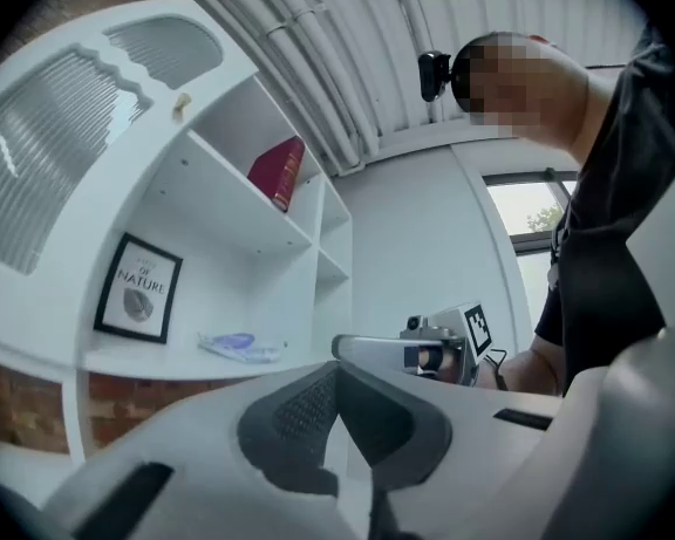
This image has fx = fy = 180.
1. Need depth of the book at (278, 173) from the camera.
15.5 in
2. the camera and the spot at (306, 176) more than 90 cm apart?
No
